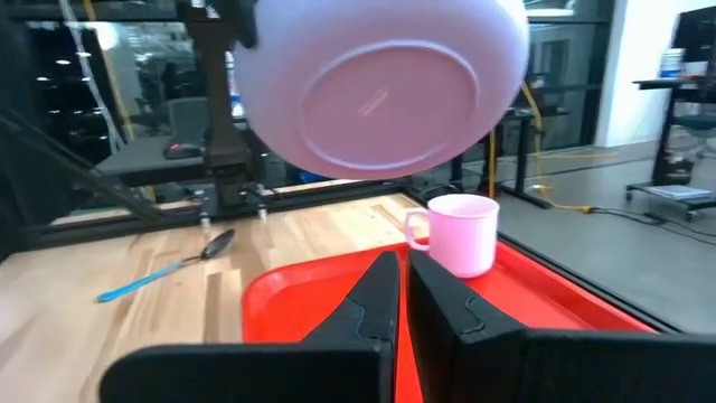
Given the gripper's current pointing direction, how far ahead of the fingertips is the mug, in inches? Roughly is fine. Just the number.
12
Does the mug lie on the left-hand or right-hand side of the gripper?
right
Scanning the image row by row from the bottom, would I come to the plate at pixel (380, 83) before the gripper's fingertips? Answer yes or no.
no
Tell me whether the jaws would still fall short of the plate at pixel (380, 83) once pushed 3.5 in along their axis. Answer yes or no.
yes
